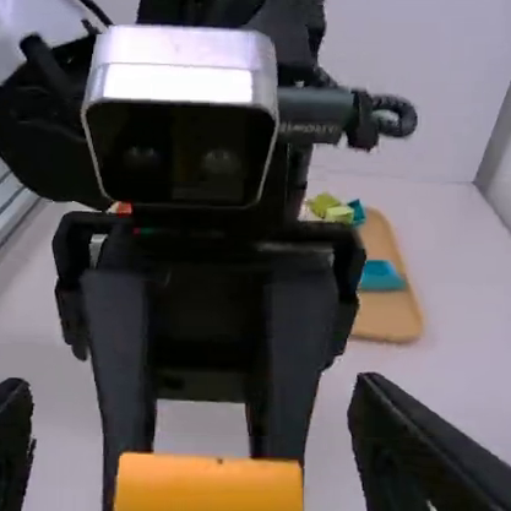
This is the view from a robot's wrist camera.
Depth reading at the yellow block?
That's 80 millimetres.
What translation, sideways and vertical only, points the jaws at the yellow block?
Slide 2 millimetres to the right and 1 millimetre down.
